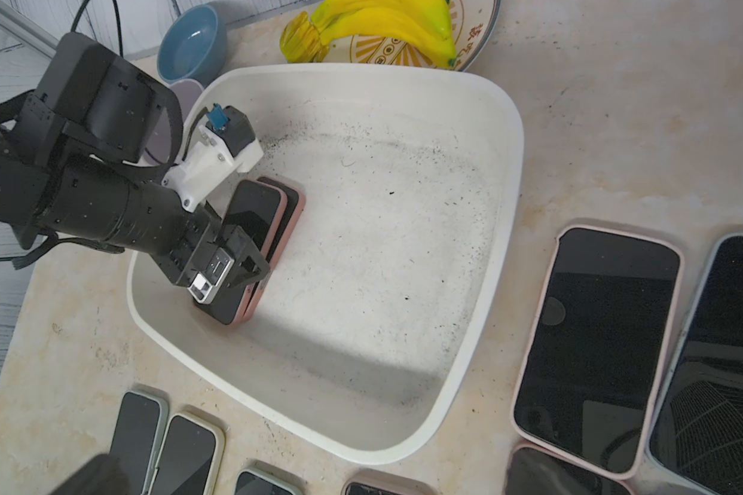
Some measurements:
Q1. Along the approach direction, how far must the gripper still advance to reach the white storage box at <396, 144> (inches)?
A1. 13

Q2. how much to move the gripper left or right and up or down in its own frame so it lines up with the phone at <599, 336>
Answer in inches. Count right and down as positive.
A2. [7, 4]

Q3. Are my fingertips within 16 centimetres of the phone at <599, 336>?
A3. no

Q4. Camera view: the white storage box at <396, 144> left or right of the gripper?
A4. right

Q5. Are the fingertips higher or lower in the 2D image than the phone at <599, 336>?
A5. lower

